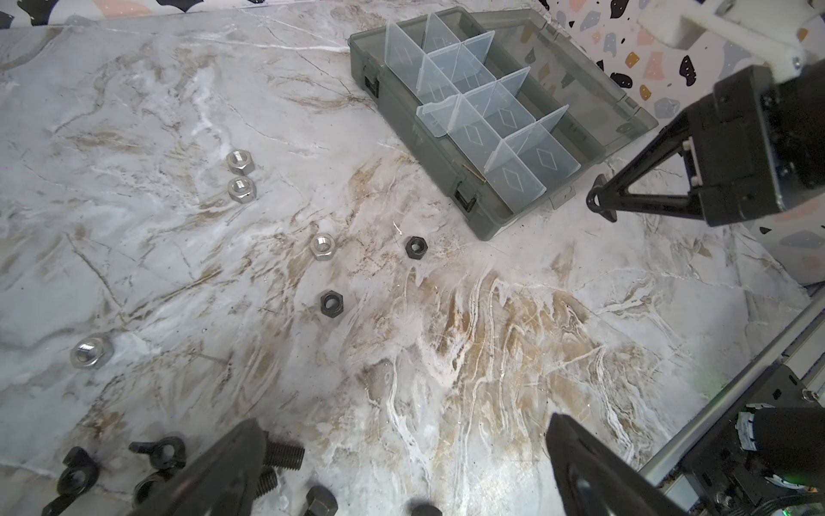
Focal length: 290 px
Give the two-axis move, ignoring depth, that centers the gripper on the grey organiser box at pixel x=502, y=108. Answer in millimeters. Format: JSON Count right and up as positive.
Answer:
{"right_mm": 129, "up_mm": 96}
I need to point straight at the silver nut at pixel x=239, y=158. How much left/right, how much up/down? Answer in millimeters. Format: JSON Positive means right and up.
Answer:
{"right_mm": -180, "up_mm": 49}
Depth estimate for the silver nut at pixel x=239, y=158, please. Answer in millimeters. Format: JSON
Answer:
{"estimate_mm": 317}
